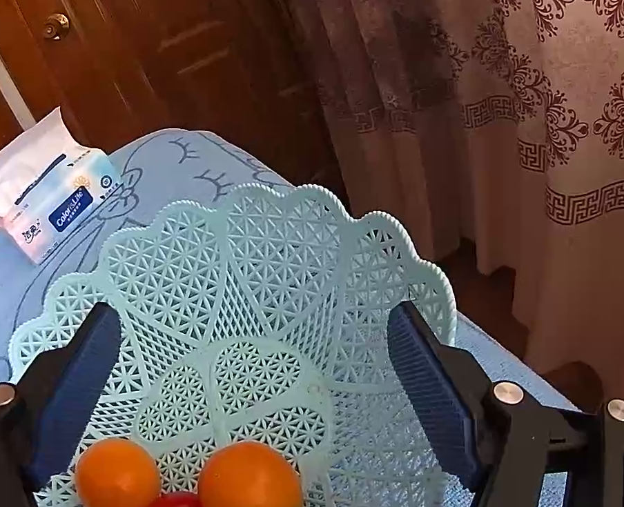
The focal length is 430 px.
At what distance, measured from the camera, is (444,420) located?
79mm

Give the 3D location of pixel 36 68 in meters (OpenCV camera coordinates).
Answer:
(-0.746, -0.495, 0.901)

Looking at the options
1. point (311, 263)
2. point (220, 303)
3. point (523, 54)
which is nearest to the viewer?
point (311, 263)

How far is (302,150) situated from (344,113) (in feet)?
1.231

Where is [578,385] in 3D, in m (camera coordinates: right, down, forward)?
(0.539, 0.279, 0.703)

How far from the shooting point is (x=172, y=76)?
3.381ft

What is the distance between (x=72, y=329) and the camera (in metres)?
0.210

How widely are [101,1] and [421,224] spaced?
97.6 centimetres

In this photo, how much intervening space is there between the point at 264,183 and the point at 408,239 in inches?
7.90

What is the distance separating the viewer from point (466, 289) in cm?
102.5

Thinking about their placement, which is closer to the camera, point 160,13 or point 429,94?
point 429,94

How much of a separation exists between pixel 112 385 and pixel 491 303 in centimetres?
93.6

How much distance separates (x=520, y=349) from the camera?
856 millimetres

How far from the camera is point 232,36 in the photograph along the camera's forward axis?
1009mm

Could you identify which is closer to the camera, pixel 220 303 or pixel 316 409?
pixel 316 409

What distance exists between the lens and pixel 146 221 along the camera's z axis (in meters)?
0.335

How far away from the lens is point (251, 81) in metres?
1.093

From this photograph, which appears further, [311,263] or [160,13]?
[160,13]

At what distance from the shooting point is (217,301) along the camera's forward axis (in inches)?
9.06

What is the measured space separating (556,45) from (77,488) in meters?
0.531

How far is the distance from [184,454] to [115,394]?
0.057m

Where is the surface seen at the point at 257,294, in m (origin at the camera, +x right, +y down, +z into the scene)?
(-0.029, 0.022, 0.225)

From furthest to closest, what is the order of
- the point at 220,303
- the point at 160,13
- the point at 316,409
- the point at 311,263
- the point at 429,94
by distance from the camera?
the point at 160,13
the point at 429,94
the point at 220,303
the point at 311,263
the point at 316,409
